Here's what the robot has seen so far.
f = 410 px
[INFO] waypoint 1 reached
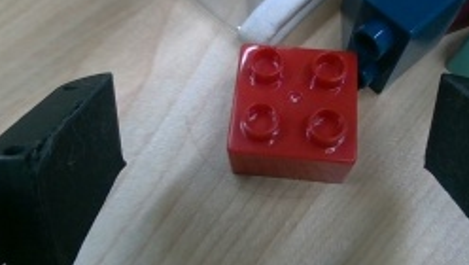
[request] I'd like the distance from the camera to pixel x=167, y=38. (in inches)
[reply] The distance from the camera to pixel x=167, y=38 is 5.4 inches.
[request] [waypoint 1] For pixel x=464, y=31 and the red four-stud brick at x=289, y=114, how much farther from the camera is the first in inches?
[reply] Subtracting the depth of the red four-stud brick at x=289, y=114 from that of pixel x=464, y=31 gives 1.1 inches.
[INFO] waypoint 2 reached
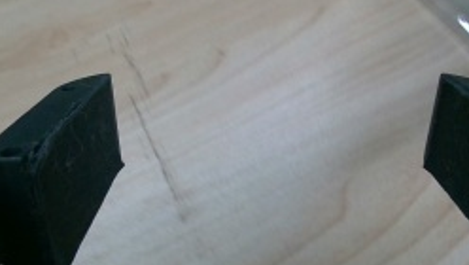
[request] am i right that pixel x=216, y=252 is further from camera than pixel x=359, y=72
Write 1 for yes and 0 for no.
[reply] 0
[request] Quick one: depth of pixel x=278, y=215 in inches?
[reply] Pixel x=278, y=215 appears at a camera distance of 6.9 inches.
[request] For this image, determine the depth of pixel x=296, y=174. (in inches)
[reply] The distance from the camera to pixel x=296, y=174 comes out to 7.3 inches.
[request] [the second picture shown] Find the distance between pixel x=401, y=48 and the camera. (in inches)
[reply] The z-distance from the camera to pixel x=401, y=48 is 8.4 inches.
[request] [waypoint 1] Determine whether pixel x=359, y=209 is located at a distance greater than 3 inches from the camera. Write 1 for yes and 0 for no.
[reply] 1
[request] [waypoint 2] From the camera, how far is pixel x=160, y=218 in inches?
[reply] The camera is separated from pixel x=160, y=218 by 7.1 inches.
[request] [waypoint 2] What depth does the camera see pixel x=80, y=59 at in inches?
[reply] Along the camera's viewing axis, pixel x=80, y=59 is 9.1 inches out.
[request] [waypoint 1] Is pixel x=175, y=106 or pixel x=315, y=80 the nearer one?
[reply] Depth-wise, of pixel x=175, y=106 and pixel x=315, y=80, the nearer is pixel x=315, y=80.
